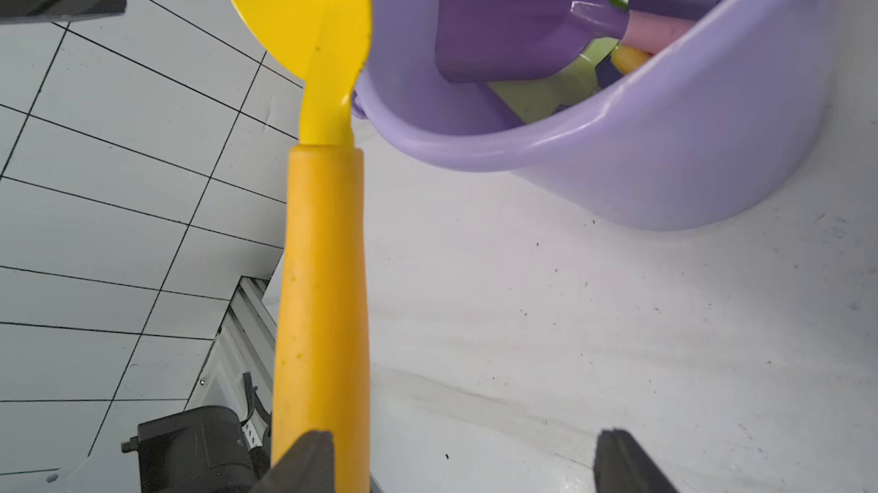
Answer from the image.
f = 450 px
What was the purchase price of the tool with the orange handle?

Cannot be determined from the photo

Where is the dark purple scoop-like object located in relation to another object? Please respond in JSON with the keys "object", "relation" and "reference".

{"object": "dark purple scoop-like object", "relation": "in", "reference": "lavender bucket"}

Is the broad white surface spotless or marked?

Marked with small dark specks

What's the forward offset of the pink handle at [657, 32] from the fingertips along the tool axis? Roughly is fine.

Approximately 0.19 m.

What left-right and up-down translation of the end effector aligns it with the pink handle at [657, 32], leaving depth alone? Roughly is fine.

0.10 m right and 0.06 m up, roughly.

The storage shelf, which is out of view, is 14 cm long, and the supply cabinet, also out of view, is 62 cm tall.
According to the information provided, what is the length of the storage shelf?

14 cm

